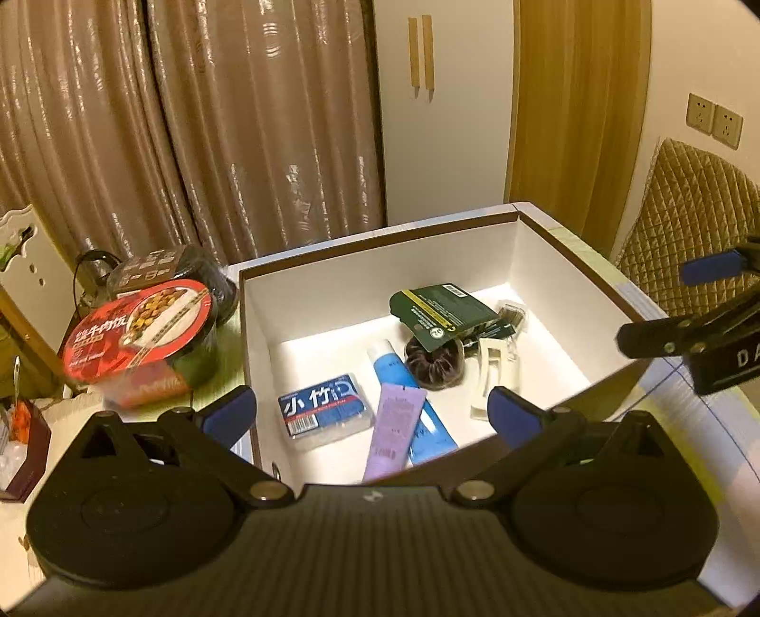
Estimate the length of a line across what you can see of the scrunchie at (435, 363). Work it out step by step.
Real span ≈ 6.1 cm
Edges: (405, 363), (465, 366)
Span in the image = √((465 - 405)² + (366 - 363)²) = 60 px
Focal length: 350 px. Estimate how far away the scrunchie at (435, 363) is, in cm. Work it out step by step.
Depth = focal length × real span / span in the image = 350 × 6.1 / 60 = 35.6 cm
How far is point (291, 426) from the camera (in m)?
0.30
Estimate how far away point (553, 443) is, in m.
0.07
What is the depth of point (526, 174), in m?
0.66
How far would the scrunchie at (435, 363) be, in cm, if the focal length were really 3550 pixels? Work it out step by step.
Depth = focal length × real span / span in the image = 3550 × 6.1 / 60 = 360.9 cm
